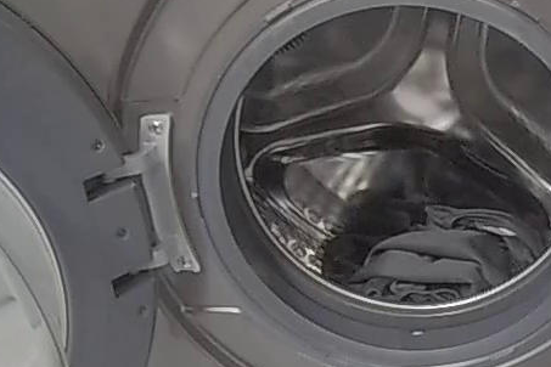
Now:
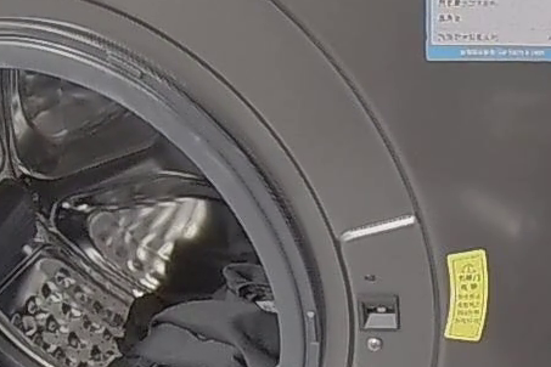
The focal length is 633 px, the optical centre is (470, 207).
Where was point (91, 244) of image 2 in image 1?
[284, 194]
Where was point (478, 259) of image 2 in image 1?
out of view
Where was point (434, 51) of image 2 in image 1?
out of view
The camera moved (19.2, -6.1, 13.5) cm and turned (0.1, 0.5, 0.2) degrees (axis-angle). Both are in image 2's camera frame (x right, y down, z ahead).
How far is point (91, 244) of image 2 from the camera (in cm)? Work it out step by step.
Match in image 1: (284, 194)
Lens distortion: too large to triangulate
Depth ~ 66.9 cm
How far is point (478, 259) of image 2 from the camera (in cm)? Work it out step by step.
Match in image 1: out of view, so can't triangulate
Depth ~ 31.5 cm
